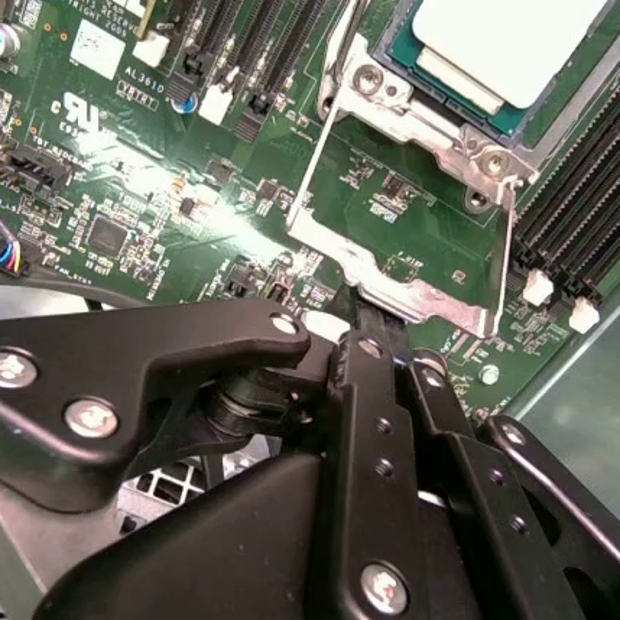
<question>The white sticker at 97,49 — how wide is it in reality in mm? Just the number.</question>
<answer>13</answer>
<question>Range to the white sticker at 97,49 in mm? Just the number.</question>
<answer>165</answer>
